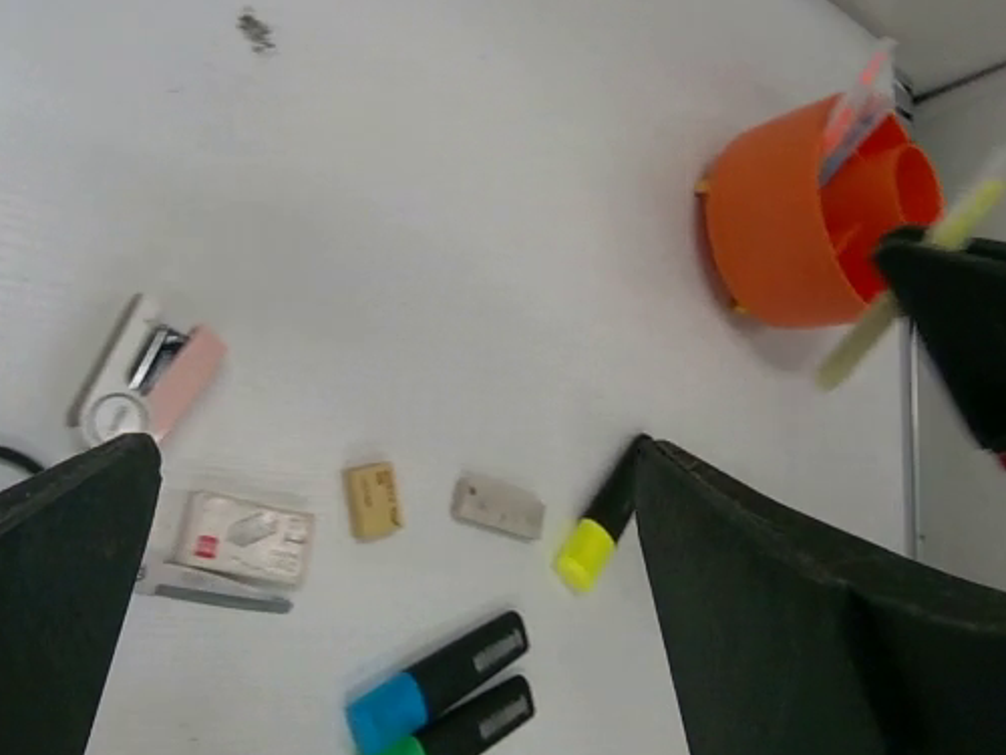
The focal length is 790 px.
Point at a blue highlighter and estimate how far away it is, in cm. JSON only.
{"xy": [409, 701], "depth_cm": 36.0}
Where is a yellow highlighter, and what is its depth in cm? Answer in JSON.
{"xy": [586, 550], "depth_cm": 43.5}
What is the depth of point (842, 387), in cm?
62.8
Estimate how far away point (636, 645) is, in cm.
46.8
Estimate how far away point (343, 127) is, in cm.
39.3
